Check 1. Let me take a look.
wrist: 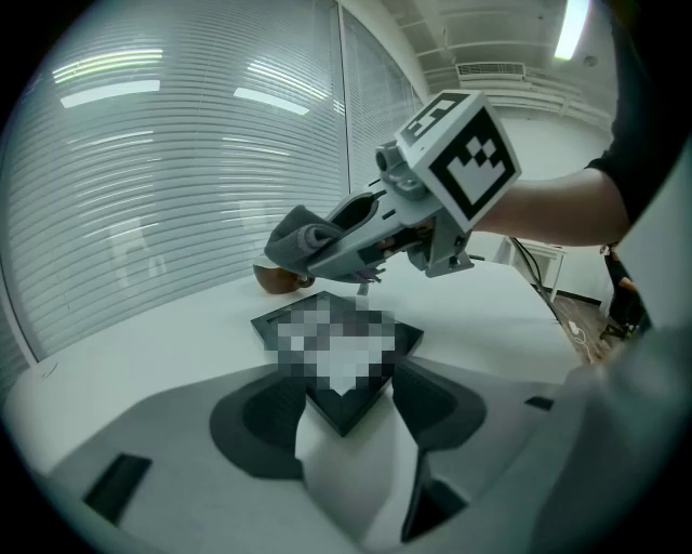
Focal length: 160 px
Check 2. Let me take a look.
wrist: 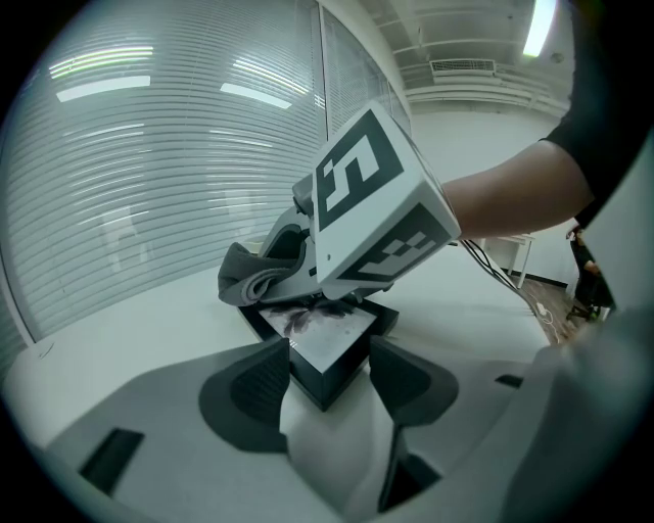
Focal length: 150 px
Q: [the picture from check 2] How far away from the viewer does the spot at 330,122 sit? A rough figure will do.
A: 0.55 m
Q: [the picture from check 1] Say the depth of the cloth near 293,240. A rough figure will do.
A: 0.13 m
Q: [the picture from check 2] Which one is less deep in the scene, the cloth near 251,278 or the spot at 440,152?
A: the cloth near 251,278
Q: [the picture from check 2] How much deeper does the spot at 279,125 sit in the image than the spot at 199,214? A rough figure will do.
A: 0.09 m
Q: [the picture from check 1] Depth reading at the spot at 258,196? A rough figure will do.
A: 0.39 m
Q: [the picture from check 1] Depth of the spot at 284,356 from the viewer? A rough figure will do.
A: 0.12 m
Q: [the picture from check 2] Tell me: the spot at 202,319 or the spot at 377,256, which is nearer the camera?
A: the spot at 377,256
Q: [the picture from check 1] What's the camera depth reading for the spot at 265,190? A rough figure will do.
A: 0.40 m
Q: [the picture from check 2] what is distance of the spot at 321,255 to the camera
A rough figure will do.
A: 0.08 m
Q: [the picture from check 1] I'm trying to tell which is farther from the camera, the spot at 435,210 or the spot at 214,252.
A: the spot at 214,252
